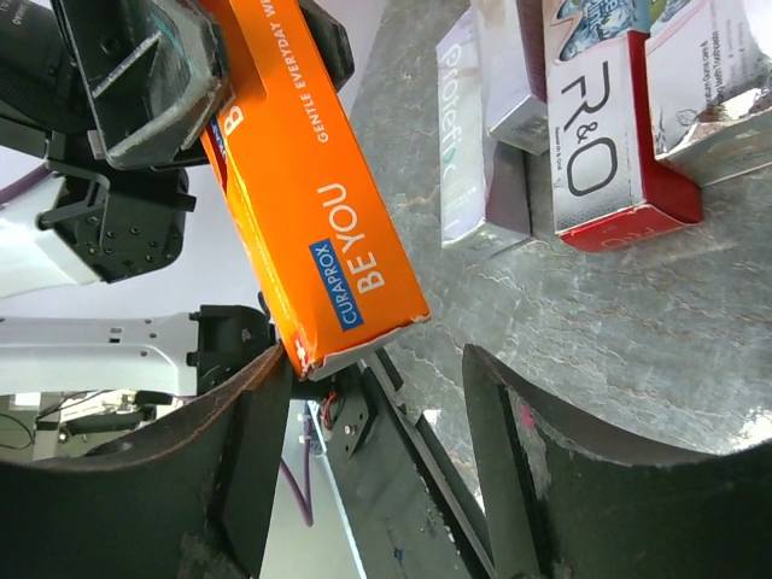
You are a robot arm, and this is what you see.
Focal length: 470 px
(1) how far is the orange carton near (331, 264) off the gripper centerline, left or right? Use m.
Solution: 0.013 m to the left
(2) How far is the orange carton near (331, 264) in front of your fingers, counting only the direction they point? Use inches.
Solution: 0.4 in
